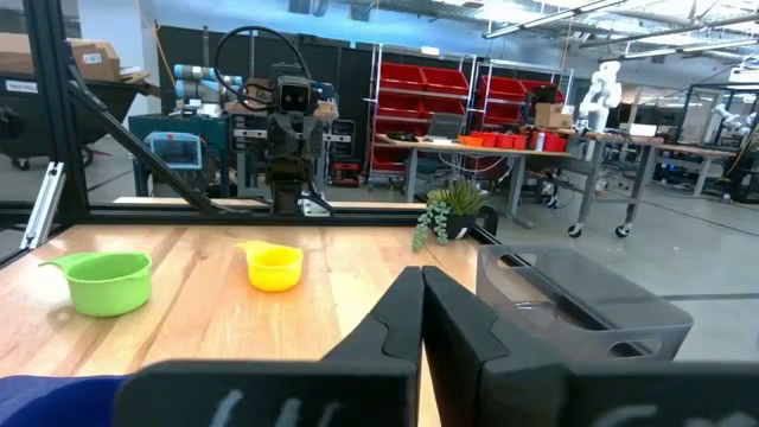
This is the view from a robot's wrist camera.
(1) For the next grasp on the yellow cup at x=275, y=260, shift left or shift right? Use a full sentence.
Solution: Compared with the jaws, the yellow cup at x=275, y=260 is off to the left.
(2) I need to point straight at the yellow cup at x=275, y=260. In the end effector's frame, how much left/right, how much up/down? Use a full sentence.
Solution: The alignment correction needed for the yellow cup at x=275, y=260 in the gripper frame is 6.0 inches to the left and 7.0 inches down.
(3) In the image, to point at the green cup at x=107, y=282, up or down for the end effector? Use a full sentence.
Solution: In the gripper's camera frame, the direction toward the green cup at x=107, y=282 is down.
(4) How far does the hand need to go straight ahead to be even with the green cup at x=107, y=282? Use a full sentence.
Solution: The gripper's remaining advance to be level with the green cup at x=107, y=282 is 9.4 inches.
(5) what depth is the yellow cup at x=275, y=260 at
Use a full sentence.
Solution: The camera's distance to the yellow cup at x=275, y=260 comes out to 20.0 inches.
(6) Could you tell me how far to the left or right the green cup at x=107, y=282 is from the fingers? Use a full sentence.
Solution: The off-center distance of the green cup at x=107, y=282 from the gripper centerline is 11.4 inches to the left.
